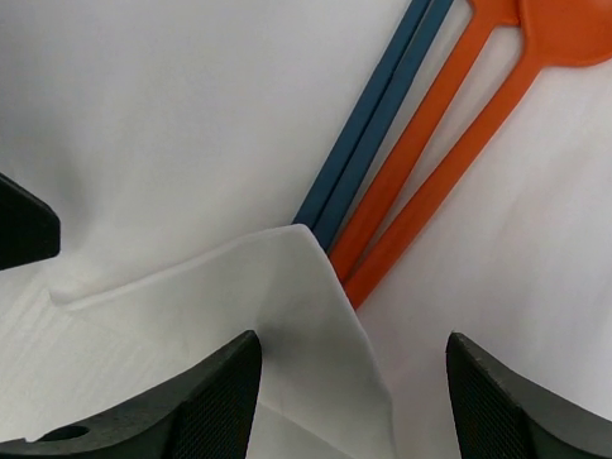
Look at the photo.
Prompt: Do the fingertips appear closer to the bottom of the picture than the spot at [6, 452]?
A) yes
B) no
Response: B

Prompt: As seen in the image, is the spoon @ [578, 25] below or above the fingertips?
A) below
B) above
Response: B

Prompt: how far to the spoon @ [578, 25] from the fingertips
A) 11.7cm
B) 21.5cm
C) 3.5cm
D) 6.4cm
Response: A

